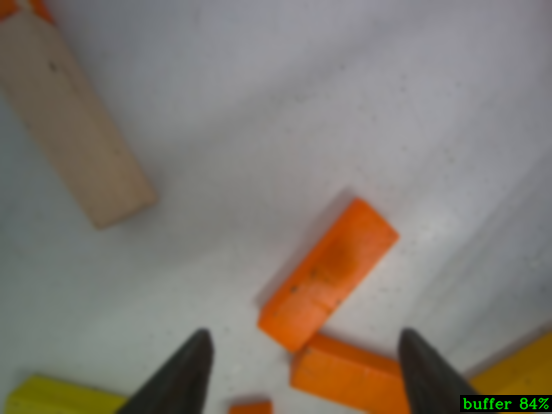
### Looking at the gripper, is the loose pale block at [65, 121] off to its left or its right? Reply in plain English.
I'm going with left.

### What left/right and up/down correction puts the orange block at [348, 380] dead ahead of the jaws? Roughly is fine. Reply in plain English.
I'd say 29 millimetres right and 62 millimetres down.

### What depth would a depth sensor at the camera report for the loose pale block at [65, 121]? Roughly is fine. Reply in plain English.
The camera is 109 millimetres from the loose pale block at [65, 121].

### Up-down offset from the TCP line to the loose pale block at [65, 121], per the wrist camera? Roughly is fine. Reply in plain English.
Around 73 millimetres up, I think.

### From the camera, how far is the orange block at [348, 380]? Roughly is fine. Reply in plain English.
Roughly 140 millimetres from the viewpoint.

